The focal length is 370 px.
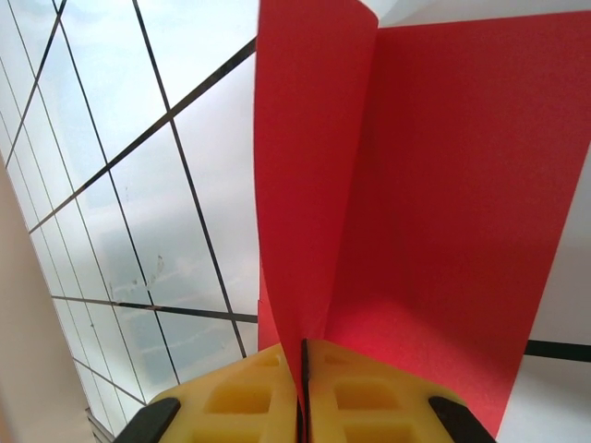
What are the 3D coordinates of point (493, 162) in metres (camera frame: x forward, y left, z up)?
(0.079, -0.043, 0.014)

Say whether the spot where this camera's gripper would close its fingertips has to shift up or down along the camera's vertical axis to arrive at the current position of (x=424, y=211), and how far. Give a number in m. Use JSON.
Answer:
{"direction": "up", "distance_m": 0.038}

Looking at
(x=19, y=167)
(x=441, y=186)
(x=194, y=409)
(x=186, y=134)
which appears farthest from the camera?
(x=19, y=167)

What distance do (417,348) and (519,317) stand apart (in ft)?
0.098

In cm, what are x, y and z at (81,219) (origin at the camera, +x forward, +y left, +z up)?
(32.0, 18.9, 0.6)

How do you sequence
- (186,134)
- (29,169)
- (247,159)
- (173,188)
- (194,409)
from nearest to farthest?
1. (194,409)
2. (247,159)
3. (186,134)
4. (173,188)
5. (29,169)

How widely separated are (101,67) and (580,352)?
0.809 ft

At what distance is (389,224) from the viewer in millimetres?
100

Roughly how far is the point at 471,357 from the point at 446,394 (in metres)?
0.037

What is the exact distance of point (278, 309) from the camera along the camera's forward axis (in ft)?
0.245

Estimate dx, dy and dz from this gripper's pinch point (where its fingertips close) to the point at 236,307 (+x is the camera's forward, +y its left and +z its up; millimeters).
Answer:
(79, 30, -4)

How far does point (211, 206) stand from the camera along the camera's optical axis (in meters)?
0.164

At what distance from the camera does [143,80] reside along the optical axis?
0.583ft

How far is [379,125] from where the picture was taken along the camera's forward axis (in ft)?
0.312

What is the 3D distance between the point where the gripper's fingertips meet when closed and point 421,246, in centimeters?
4.2

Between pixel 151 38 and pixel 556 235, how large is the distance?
170 millimetres

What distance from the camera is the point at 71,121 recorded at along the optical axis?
0.270 metres

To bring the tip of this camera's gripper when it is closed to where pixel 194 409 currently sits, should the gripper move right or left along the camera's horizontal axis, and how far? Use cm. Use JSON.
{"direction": "left", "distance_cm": 1.9}

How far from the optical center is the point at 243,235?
0.153 metres

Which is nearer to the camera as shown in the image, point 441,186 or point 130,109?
point 441,186

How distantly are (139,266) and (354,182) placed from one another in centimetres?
19.4

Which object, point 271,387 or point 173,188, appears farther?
point 173,188

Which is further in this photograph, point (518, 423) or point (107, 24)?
point (107, 24)

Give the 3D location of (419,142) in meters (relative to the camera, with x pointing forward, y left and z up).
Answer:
(0.089, -0.031, 0.020)

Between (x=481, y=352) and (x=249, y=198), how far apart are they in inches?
3.67

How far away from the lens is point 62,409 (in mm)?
584

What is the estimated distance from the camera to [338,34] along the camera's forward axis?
0.246 ft
